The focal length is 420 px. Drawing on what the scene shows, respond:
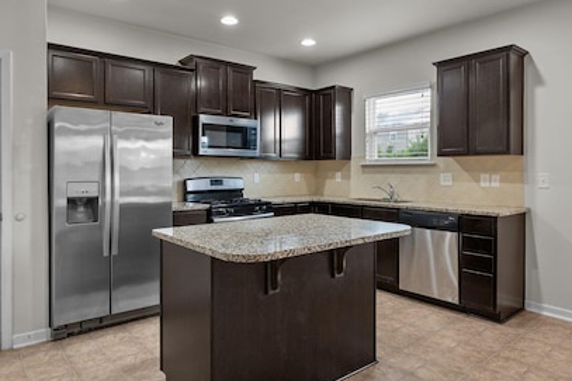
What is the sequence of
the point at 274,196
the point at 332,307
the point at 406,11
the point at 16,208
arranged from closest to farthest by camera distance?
the point at 332,307, the point at 16,208, the point at 406,11, the point at 274,196

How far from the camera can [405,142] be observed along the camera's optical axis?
491 cm

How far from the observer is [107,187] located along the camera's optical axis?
3.36 meters

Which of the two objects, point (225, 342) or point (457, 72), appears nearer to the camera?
point (225, 342)

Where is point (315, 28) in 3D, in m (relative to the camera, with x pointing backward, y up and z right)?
(-4.45, 1.74, 0.32)

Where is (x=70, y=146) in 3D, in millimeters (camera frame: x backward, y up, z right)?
(-3200, 337, -1640)

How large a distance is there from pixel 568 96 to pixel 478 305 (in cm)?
193

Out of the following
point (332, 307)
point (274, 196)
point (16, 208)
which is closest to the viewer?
point (332, 307)

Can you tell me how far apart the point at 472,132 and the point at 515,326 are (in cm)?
170

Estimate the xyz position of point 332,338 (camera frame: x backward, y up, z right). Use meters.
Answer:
(-2.55, -0.87, 0.27)

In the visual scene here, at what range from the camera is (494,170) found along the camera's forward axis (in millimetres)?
4081

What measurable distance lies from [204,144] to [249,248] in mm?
2824

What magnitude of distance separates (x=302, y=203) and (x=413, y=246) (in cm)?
150

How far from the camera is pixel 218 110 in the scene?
4613mm

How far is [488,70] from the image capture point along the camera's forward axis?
3.76 m

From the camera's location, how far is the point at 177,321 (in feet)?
7.57

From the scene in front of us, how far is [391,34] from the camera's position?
4.63 metres

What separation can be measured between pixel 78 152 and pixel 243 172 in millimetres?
2310

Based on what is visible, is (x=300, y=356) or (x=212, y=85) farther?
(x=212, y=85)

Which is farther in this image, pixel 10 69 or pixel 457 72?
pixel 457 72

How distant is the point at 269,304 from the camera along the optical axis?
2217 mm

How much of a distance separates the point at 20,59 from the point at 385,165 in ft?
12.6

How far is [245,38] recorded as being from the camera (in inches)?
190
